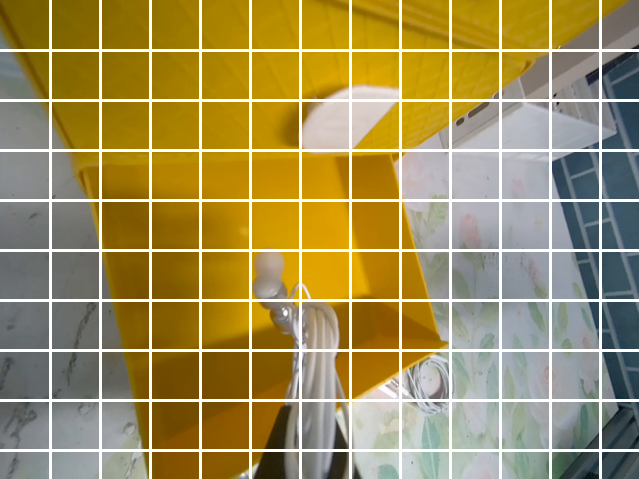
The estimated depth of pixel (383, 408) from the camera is twenty-three centimetres.
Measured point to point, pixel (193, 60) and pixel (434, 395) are thirty centimetres apart.
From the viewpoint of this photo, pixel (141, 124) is eight centimetres away.
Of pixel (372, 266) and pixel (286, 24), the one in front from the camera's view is pixel (286, 24).
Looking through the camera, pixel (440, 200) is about thirty-four centimetres away.
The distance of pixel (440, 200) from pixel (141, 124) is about thirty-two centimetres.
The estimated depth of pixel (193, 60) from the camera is seven centimetres.
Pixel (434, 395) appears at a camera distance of twenty-six centimetres.
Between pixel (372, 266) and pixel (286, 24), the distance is nineteen centimetres.
